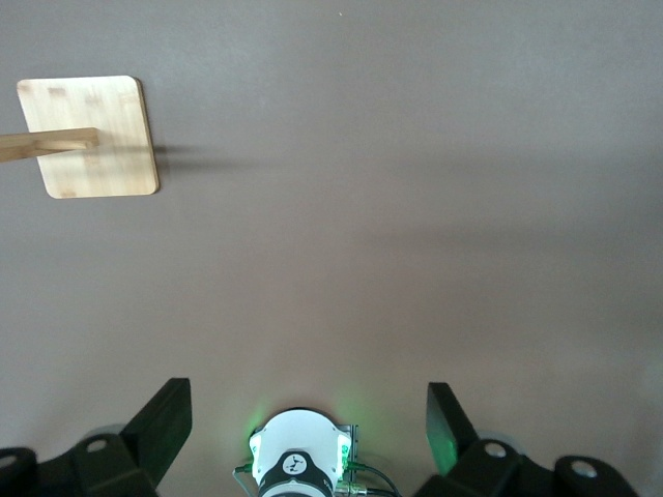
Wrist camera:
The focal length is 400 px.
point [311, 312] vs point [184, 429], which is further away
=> point [311, 312]
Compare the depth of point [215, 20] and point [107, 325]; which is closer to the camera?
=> point [215, 20]
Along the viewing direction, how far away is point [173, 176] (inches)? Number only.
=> 22.9
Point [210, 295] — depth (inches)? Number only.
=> 25.5
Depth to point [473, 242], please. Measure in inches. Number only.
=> 24.6
